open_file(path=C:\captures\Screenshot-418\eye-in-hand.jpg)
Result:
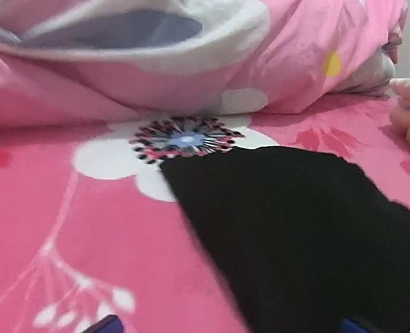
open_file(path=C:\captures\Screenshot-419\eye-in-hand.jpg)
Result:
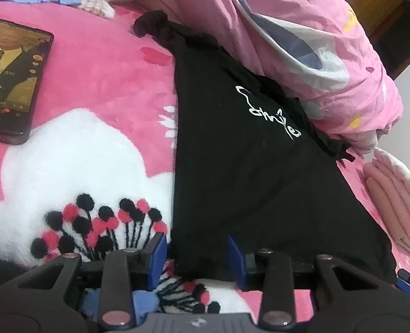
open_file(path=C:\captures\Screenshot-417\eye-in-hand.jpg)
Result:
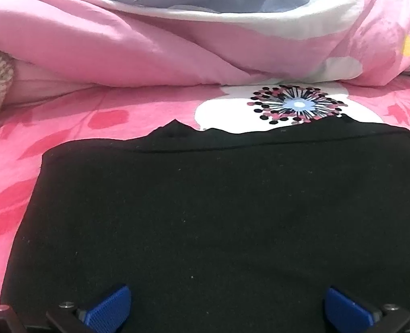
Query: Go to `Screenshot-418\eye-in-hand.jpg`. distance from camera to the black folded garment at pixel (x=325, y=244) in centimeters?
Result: Around 26.7 cm.
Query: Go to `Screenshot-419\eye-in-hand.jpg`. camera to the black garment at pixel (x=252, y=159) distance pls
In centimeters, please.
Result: Its depth is about 32.8 cm.
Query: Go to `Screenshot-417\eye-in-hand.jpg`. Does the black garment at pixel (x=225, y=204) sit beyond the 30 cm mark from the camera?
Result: no
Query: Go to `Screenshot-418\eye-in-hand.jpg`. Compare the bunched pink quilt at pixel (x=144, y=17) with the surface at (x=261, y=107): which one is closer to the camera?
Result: The bunched pink quilt at pixel (x=144, y=17) is in front.
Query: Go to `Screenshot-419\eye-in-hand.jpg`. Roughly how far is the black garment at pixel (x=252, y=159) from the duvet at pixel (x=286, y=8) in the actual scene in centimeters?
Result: About 37.9 cm, straight-line.
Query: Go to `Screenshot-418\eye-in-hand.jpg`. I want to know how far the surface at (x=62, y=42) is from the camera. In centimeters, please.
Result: I'd say 35.3 cm.
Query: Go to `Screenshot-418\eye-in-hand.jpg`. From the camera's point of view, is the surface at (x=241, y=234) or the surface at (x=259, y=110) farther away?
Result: The surface at (x=259, y=110) is further.
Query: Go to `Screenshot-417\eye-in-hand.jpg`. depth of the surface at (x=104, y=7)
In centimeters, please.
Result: Around 30.4 cm.
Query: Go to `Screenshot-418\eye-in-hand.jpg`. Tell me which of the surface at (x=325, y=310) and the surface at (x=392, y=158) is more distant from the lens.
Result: My answer is the surface at (x=392, y=158).
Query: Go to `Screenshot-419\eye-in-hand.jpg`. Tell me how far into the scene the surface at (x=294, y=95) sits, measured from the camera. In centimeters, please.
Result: Around 60.1 cm.
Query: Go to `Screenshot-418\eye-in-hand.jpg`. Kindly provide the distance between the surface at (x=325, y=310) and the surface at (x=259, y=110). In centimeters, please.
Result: Close to 36.2 cm.
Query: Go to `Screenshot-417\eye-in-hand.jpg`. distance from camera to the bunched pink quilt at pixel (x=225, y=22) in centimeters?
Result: Estimated at 32.0 cm.
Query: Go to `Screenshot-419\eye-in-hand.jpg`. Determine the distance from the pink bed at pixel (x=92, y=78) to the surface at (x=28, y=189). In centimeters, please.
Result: Best guess: 14.3 cm.
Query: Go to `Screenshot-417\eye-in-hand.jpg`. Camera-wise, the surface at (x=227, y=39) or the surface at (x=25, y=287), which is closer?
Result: The surface at (x=25, y=287) is closer.
